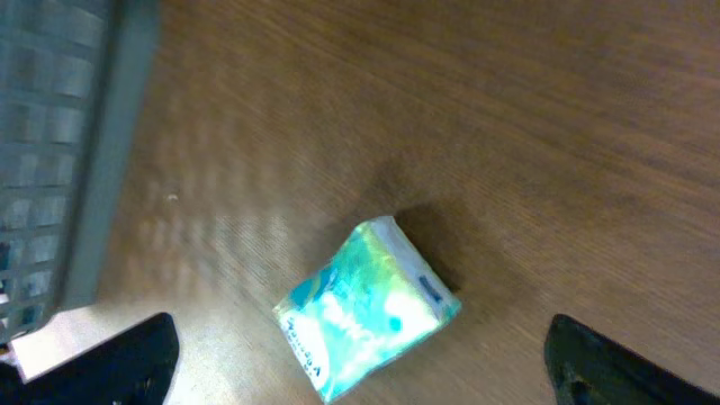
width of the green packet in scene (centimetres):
4.6
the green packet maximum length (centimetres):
7.3
